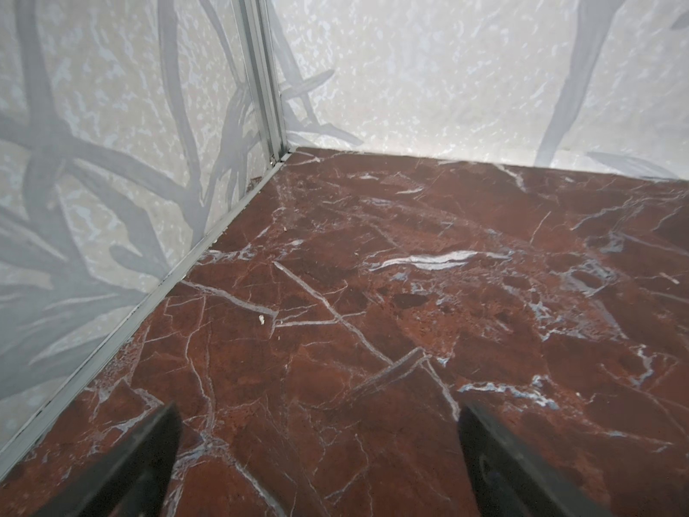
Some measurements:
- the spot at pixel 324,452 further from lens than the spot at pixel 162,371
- no
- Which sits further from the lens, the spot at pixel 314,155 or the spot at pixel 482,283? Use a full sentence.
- Seen from the camera, of the spot at pixel 482,283 and the spot at pixel 314,155 the further one is the spot at pixel 314,155.
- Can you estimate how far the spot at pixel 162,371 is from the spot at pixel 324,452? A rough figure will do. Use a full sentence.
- The spot at pixel 162,371 lies at a distance from the spot at pixel 324,452 of about 0.13 metres.
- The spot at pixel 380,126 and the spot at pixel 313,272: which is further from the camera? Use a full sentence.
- Comparing the spot at pixel 380,126 with the spot at pixel 313,272, the object at greater depth is the spot at pixel 380,126.
